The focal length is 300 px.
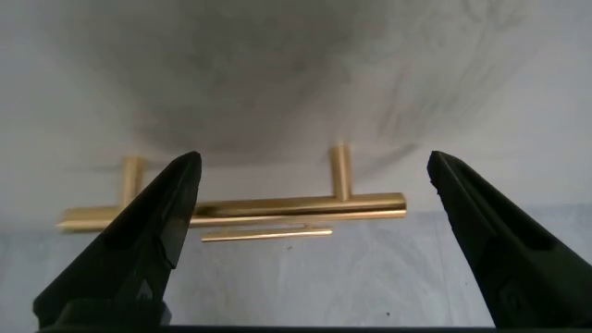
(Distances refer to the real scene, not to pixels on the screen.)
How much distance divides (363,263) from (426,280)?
0.364 feet

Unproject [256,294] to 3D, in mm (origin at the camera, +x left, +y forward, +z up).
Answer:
(64, 505, -216)

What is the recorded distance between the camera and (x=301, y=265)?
0.52 meters

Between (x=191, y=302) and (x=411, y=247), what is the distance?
0.39 m

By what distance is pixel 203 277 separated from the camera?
0.51 m

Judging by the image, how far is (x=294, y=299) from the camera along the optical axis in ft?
1.66

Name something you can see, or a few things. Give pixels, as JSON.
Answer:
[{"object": "gold handle", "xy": [277, 208]}]

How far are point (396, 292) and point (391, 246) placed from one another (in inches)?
2.99

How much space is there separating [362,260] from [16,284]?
0.58 metres

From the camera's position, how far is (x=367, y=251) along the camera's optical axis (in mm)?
525

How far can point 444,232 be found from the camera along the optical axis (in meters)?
0.54

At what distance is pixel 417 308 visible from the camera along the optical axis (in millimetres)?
503

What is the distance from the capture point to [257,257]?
52.0cm

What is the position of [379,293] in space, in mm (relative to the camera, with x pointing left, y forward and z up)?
(-143, 508, -216)

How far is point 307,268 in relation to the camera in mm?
517
